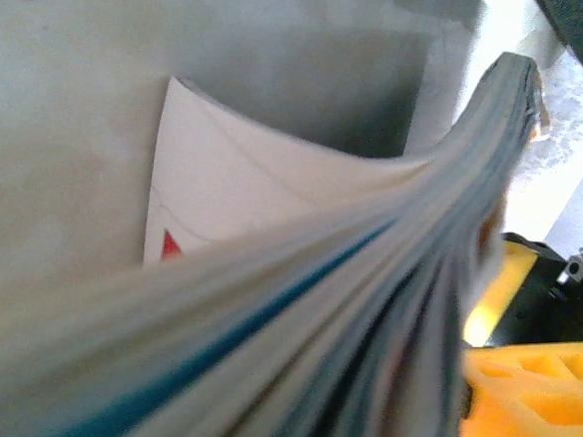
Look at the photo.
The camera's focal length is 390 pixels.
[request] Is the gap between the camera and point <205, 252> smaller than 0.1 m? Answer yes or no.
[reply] yes
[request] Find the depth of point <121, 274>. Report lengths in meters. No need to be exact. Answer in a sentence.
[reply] From the lens, point <121, 274> is about 0.07 m away.
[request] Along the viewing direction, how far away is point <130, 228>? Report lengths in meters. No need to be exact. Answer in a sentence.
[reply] The scene depth at point <130, 228> is 0.07 m.
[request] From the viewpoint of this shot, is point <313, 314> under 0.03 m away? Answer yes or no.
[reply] no
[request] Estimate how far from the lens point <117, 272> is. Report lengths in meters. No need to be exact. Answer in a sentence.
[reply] The camera is separated from point <117, 272> by 0.07 m.
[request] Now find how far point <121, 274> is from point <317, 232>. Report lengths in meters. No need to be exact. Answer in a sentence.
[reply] Point <317, 232> and point <121, 274> are 0.04 m apart.
